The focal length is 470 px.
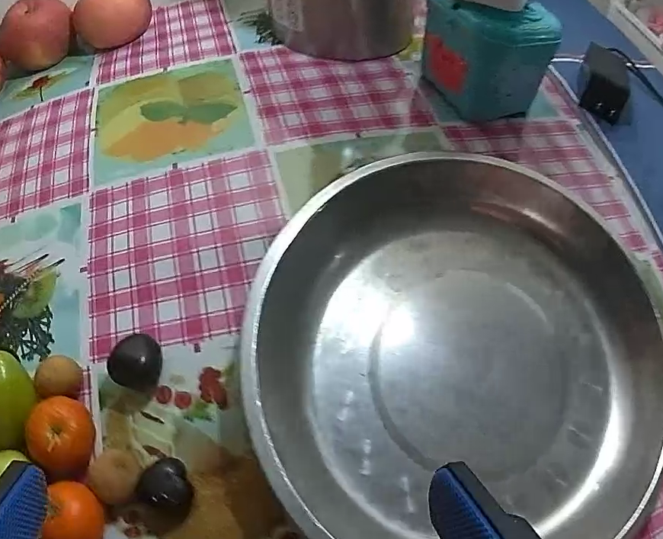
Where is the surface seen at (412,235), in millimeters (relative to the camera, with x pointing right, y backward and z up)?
(48, -272, 21)

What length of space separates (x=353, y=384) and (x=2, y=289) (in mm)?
230

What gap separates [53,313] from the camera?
0.242 metres

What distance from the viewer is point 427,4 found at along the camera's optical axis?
290 mm

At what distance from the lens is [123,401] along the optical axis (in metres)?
0.219

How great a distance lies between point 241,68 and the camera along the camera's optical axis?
350 mm

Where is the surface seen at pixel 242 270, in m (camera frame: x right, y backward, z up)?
(-0.050, -0.259, 0.000)

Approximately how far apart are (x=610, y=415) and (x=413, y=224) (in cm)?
16.0

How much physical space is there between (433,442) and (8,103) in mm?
451

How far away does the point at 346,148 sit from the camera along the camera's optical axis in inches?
12.03

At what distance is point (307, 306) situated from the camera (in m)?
0.239

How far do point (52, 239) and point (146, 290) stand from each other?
0.086 metres

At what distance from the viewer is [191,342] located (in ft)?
0.776

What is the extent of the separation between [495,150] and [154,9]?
0.360 metres

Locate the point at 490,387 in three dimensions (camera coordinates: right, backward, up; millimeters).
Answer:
(86, -232, -59)

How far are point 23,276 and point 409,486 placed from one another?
0.263 metres

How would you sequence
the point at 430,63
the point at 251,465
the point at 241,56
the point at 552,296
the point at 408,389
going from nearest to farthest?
the point at 251,465 → the point at 408,389 → the point at 552,296 → the point at 430,63 → the point at 241,56

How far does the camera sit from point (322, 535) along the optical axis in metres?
0.163

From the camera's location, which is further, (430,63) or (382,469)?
(430,63)

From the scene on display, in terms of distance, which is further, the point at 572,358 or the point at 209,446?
the point at 572,358

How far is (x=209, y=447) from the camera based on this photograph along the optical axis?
211 mm

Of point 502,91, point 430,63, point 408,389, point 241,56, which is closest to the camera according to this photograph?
point 408,389

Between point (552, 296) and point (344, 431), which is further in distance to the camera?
point (552, 296)
